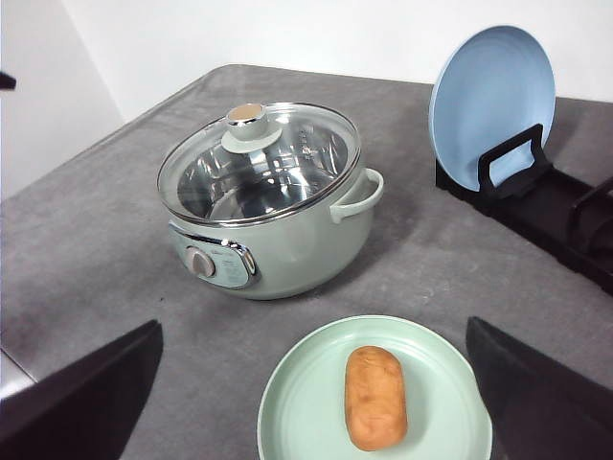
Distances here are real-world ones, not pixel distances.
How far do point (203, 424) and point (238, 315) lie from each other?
0.127 metres

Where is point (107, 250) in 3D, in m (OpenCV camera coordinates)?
(-0.310, 0.033, 0.650)

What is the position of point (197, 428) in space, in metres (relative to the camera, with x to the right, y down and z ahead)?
(-0.113, 0.194, 0.422)

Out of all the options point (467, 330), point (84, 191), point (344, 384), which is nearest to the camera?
point (467, 330)

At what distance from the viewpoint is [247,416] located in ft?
1.386

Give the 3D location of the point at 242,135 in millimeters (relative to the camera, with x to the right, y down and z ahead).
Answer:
(-79, -101, 472)

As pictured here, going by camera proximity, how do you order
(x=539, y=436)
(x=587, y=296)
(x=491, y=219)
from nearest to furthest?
(x=539, y=436), (x=587, y=296), (x=491, y=219)

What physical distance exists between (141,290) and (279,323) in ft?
0.676

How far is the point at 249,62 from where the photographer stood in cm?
110.1

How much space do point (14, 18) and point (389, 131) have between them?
1.228m

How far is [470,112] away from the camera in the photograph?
0.557m

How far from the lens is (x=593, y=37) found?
0.657m

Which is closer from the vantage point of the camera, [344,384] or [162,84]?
[344,384]

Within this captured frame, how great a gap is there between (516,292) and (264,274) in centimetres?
27.2

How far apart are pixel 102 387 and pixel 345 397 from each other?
31.7 centimetres

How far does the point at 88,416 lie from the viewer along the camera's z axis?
8.3 centimetres

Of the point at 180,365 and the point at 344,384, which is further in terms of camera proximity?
the point at 180,365

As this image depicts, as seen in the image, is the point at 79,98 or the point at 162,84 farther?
the point at 79,98

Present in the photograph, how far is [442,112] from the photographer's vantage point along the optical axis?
1.714 feet

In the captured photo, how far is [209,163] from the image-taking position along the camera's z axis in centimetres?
56.6

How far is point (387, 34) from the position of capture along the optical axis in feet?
2.772

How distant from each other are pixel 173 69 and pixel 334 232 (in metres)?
1.051

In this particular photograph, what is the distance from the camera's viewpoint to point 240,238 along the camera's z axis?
435 millimetres
